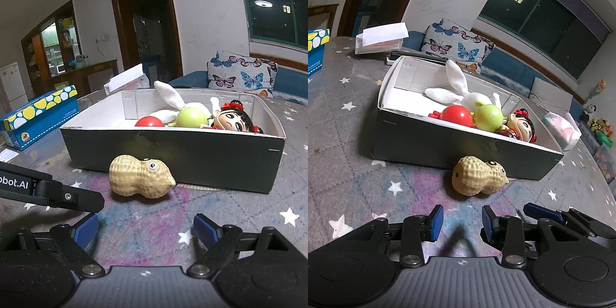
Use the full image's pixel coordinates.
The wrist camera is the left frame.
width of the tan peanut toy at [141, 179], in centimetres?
3.7 centimetres
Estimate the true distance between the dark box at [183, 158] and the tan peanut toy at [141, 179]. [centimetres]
5.0 centimetres
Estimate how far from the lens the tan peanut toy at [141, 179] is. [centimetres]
18.7 centimetres
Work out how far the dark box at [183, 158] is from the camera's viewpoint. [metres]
0.195 metres
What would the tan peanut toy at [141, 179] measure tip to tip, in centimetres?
7.0 centimetres
